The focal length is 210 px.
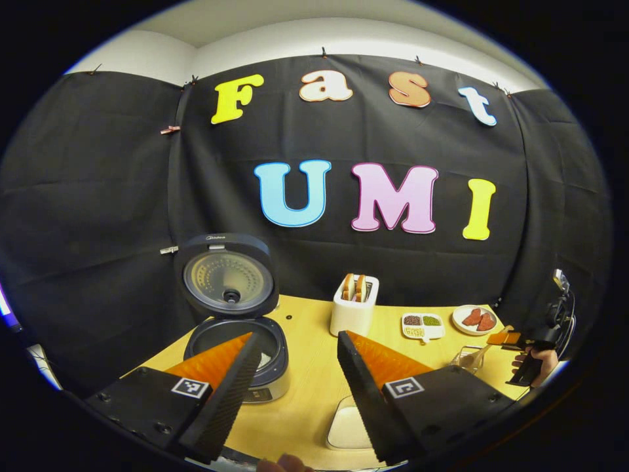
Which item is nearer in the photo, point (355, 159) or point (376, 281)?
point (376, 281)

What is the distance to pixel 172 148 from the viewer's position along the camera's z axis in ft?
2.951

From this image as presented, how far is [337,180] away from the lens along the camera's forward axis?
84.7 centimetres

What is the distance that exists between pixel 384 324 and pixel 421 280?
322mm

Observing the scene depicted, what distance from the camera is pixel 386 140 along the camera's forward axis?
0.764 meters

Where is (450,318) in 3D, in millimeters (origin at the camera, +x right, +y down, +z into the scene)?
(538, 359, 643)

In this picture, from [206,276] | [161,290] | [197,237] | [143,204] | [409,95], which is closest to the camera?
[197,237]

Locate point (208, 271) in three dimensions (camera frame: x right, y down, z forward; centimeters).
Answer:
(-23.9, 9.1, 42.9)

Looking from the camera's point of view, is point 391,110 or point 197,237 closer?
point 197,237

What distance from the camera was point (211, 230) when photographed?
101.1 centimetres

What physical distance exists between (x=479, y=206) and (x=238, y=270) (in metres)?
0.982

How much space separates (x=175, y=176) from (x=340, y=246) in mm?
964

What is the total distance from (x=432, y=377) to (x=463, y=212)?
93.5 centimetres

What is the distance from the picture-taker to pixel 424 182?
0.763 meters

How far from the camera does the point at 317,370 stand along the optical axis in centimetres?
47.1

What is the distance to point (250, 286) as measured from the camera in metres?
0.470

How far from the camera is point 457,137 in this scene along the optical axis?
676mm

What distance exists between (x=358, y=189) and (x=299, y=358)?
28.81 inches

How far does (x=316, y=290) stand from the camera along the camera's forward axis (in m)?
0.982

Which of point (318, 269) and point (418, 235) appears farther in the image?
point (318, 269)

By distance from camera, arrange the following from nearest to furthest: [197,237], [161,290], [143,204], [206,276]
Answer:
[197,237] → [206,276] → [143,204] → [161,290]

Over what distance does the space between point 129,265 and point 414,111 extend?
1512 millimetres

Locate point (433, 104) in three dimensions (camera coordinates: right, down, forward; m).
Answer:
(0.549, -0.678, 0.659)
